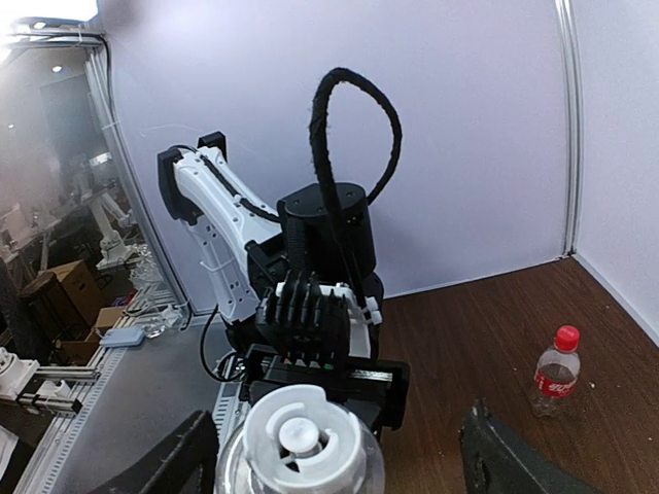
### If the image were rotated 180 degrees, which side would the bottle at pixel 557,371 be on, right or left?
left

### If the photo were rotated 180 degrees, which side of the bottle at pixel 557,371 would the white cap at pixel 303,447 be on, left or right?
right

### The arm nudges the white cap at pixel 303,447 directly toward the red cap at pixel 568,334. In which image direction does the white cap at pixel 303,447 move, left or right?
right

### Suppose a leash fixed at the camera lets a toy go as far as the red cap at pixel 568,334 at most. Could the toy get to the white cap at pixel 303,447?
yes

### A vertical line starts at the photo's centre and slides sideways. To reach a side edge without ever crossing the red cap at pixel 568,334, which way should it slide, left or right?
left

